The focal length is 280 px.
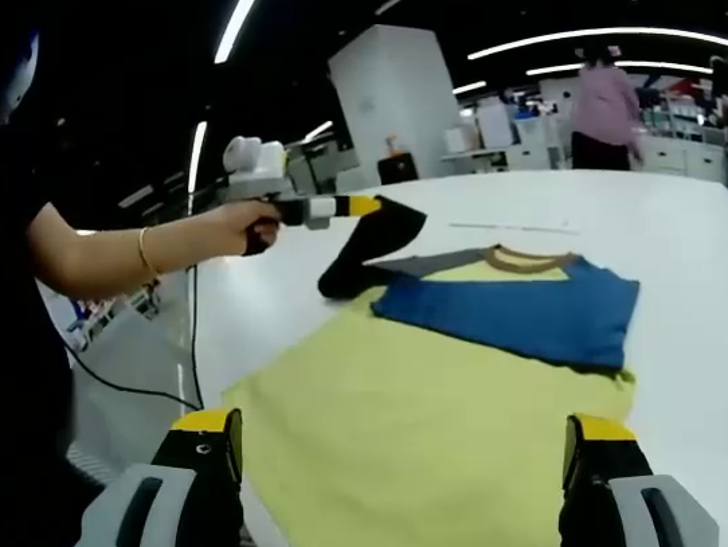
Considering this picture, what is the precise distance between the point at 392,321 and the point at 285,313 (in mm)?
218

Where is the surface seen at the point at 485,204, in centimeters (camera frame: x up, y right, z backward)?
(17.7, 30.4, -66.2)

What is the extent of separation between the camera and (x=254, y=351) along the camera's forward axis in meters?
0.395

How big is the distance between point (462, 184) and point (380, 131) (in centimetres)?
243.2

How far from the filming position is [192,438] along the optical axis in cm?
7.4

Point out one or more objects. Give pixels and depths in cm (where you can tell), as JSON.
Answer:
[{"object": "brown collar", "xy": [532, 258], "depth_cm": 35.1}, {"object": "white table", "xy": [717, 274]}]

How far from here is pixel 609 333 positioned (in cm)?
17.6

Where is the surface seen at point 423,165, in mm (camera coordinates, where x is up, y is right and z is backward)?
(1179, 628, -2905)

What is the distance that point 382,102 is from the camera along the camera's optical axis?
2.793 metres

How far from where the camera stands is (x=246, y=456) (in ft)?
0.709

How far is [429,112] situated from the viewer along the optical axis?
286.0cm

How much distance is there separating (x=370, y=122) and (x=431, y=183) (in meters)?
2.333

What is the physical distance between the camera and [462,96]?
4722 mm

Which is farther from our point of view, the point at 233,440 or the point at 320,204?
the point at 320,204

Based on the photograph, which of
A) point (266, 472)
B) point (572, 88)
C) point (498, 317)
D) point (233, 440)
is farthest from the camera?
point (572, 88)

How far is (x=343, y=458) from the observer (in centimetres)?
19.0

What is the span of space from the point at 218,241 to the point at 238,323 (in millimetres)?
279

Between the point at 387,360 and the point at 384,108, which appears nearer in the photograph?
the point at 387,360
